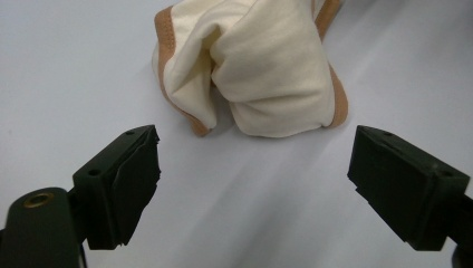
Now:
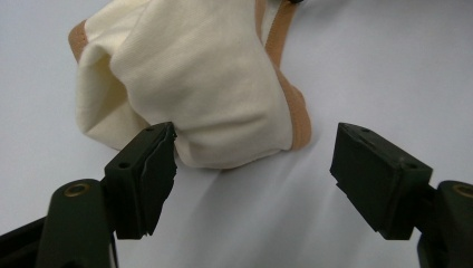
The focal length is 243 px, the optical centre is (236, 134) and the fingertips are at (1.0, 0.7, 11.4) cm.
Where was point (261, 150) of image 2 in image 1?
[309, 122]
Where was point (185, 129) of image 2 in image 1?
[259, 98]
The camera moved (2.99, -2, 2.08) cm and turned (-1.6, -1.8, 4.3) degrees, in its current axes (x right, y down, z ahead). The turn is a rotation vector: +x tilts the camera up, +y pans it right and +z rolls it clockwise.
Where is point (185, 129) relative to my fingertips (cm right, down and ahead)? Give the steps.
Match in image 1: (259, 98)
Lens distortion: small
Corrected for the turn = (259, 98) rotated by (1.6, 1.8, -4.3) degrees = (264, 89)
Parallax in x = 264 - 185 = 79 px
Pixels from centre = 264 - 236 = 28 px
Depth = (focal length * move right - pixels from centre * move ahead) / parallax = (243 * 2.99 - 28 * 2.08) / 79 = (726.57 - 58.24) / 79 = 668.33 / 79 = 8.5 cm
Right of the camera = (x - centre x) * depth / focal length = (185 - 236) * 8.5 / 243 = -1.8 cm
Down from the camera = (y - centre y) * depth / focal length = (129 - 134) * 8.5 / 243 = -0.2 cm
Offset = (right, down, depth) - fingertips = (-1.8, -0.2, 8.5) - (1.0, 0.7, 11.4) = (-2.8, -0.9, -2.9) cm
If I closed now, would that point be between the fingertips? maybe
